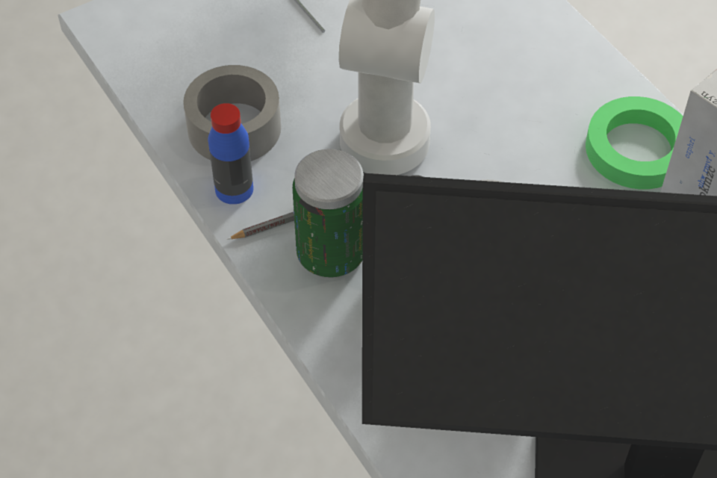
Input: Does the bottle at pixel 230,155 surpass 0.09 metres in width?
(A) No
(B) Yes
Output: A
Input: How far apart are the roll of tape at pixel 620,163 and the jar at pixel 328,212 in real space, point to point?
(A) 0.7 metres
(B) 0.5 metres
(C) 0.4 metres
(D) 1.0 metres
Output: C
